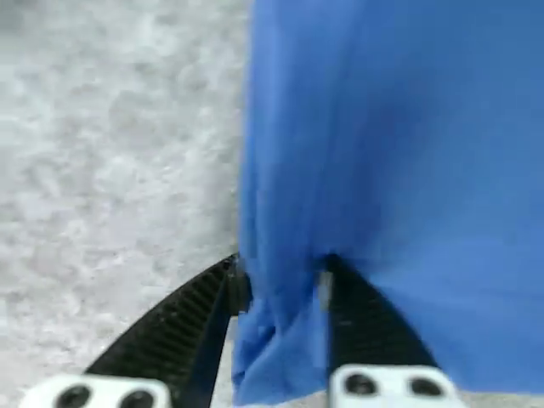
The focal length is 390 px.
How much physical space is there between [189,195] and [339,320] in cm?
4.7

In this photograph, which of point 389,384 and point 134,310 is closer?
point 389,384

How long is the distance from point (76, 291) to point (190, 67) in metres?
0.079

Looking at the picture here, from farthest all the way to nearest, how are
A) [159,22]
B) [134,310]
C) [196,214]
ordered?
[134,310], [196,214], [159,22]

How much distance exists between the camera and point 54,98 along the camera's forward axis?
0.261 ft

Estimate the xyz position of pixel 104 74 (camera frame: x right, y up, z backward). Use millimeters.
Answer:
(-31, 25, -77)

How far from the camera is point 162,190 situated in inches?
3.68

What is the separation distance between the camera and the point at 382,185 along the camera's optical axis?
3.96 inches

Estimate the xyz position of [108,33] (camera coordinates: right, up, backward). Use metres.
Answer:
(-0.029, 0.031, -0.072)

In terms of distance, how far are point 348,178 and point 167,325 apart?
0.058 meters

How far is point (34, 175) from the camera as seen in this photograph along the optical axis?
91 mm

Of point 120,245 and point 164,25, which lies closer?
point 164,25

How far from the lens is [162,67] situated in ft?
0.249

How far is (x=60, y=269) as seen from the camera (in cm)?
11.0

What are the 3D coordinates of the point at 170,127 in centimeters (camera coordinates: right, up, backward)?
(-2.0, 1.6, -8.3)

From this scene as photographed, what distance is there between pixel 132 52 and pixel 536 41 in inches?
3.04

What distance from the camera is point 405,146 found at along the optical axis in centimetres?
9.3

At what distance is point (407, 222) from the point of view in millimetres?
108

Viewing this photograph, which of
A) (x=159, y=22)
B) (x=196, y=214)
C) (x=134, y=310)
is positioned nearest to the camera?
(x=159, y=22)

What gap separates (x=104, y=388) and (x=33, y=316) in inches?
2.62

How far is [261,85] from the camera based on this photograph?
78mm
